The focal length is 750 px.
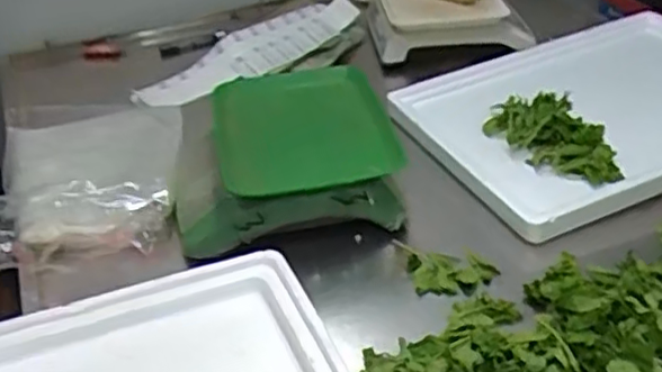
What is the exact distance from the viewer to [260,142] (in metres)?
1.14

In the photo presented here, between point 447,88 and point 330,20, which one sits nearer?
point 447,88

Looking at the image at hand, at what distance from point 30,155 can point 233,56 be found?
0.42m

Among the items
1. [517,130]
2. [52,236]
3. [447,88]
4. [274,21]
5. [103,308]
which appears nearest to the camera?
[103,308]

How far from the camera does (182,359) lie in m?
0.74

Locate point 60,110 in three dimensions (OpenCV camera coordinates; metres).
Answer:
(-0.403, -0.112, 1.112)

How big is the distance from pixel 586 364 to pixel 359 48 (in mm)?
843

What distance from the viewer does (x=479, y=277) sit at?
870 mm

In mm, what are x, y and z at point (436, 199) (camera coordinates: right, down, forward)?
(131, 17, 926)

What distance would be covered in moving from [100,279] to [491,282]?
47.6 cm

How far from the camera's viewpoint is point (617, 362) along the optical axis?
1.989ft

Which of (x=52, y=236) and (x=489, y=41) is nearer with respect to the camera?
(x=52, y=236)

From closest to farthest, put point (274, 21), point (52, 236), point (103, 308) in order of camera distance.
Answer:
1. point (103, 308)
2. point (52, 236)
3. point (274, 21)

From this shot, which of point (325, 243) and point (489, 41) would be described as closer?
point (325, 243)

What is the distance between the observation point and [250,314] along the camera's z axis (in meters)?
0.78

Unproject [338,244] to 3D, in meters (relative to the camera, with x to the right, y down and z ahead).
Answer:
(0.009, 0.074, 0.940)

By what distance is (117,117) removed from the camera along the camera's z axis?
1146 mm

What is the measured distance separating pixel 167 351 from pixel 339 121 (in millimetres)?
523

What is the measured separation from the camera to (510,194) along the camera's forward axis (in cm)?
101.3

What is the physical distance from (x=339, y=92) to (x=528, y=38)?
42.9 cm

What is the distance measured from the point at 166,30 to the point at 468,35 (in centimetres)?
59.6

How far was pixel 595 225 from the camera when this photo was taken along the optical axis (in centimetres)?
96.2

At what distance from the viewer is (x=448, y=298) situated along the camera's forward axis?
85.4cm
